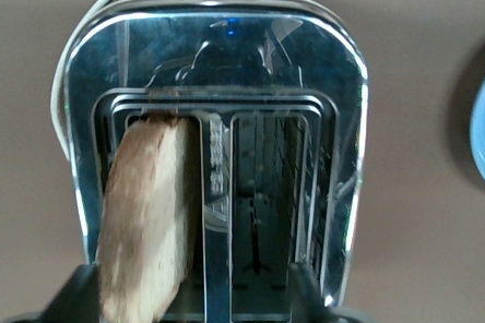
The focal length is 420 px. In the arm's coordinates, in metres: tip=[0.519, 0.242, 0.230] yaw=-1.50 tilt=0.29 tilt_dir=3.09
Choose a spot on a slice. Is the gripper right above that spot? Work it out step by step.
Slice: at (151, 207)
Going straight down, the gripper lands at: (206, 193)
Gap right in the image ≈ -0.020 m
Gap up in the image ≈ 0.019 m, ignoring height (the point only appears below the landing spot because of the viewpoint)
Image right, in the arm's axes = (cos(yaw), sin(yaw)) = (cos(-1.50), sin(-1.50)) = (0.071, -0.997)
Image up, in the arm's axes = (-sin(yaw), cos(yaw)) = (0.997, 0.071)
Move = gap right × image right + gap up × image up = -0.020 × (0.071, -0.997) + 0.019 × (0.997, 0.071) = (0.018, 0.021) m
Target = tip + move = (0.519, 0.242) + (0.018, 0.021) = (0.537, 0.263) m
Distance to move = √(0.018² + 0.021²) = 0.028 m
Lined up (within 0.02 m)? 0.028 ≥ 0.02, so no
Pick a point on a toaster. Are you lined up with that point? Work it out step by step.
Toaster: at (241, 56)
Going straight down, the gripper lands at: (206, 193)
Gap right in the image ≈ 0.018 m
Gap up in the image ≈ 0.074 m
Image right, in the arm's axes = (cos(yaw), sin(yaw)) = (cos(-1.50), sin(-1.50)) = (0.071, -0.997)
Image up, in the arm's axes = (-sin(yaw), cos(yaw)) = (0.997, 0.071)
Move = gap right × image right + gap up × image up = 0.018 × (0.071, -0.997) + 0.074 × (0.997, 0.071) = (0.075, -0.013) m
Target = tip + move = (0.519, 0.242) + (0.075, -0.013) = (0.594, 0.229) m
Distance to move = √(0.075² + (-0.013)²) = 0.076 m
Lined up (within 0.02 m)? 0.076 ≥ 0.02, so no
